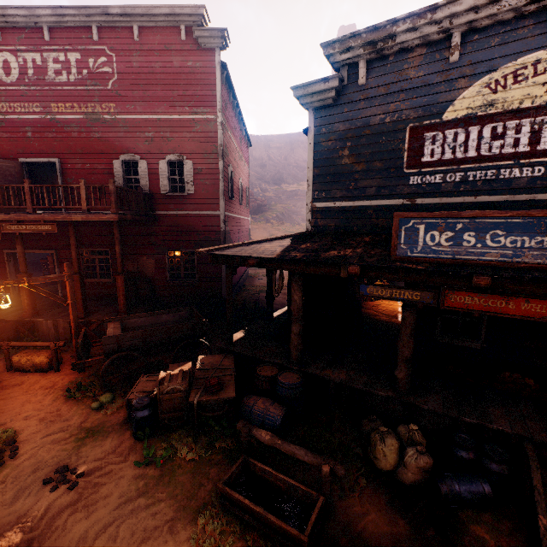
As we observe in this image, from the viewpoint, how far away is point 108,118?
38.5 ft

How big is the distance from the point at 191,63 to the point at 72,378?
492 inches

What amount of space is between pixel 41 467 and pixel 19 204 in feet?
28.0

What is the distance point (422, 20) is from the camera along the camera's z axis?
578cm

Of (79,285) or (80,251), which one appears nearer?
(79,285)

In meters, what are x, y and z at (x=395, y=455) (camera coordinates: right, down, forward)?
(2.21, 3.31, 4.96)

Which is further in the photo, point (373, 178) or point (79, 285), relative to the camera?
point (79, 285)

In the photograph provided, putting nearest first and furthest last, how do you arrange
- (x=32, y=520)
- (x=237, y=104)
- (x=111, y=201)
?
(x=32, y=520), (x=111, y=201), (x=237, y=104)

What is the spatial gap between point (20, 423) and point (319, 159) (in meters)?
9.79

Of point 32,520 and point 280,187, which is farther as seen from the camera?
point 280,187

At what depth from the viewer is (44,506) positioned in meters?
4.39

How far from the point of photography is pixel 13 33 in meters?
11.2

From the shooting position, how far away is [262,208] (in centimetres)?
4569

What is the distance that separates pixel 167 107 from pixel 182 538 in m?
13.7

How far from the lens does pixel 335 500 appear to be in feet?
14.9

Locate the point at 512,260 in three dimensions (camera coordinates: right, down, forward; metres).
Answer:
(3.77, -0.21, 4.32)

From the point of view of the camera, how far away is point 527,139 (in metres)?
5.46

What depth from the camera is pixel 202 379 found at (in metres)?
6.52

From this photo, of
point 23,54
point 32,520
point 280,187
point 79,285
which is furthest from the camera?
point 280,187

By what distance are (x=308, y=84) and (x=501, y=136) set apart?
4.59 m

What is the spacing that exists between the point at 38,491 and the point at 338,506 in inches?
200

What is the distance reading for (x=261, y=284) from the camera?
21094 millimetres

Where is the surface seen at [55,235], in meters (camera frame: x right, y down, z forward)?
(-10.07, -1.75, 12.62)
